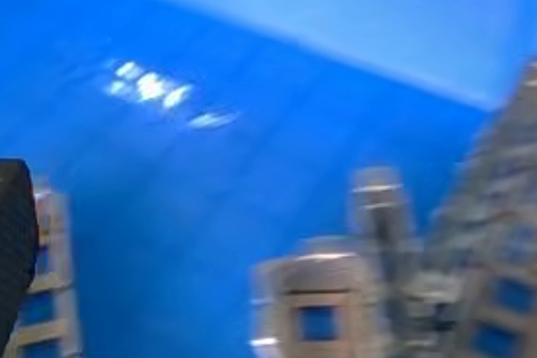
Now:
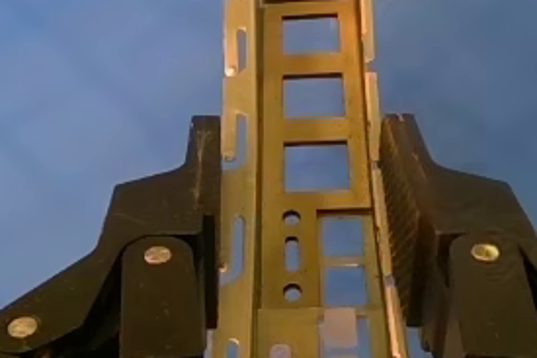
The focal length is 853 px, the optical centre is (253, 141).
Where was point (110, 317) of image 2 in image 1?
on the gripper
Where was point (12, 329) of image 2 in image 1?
on the gripper
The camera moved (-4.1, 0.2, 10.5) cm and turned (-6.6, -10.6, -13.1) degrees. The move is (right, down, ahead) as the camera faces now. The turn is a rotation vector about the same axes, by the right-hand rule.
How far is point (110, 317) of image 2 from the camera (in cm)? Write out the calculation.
Match in image 1: it moves with the camera, so can't triangulate
Estimated depth: about 11.7 cm
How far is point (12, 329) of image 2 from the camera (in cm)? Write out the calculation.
Match in image 1: it moves with the camera, so can't triangulate
Estimated depth: about 10.9 cm
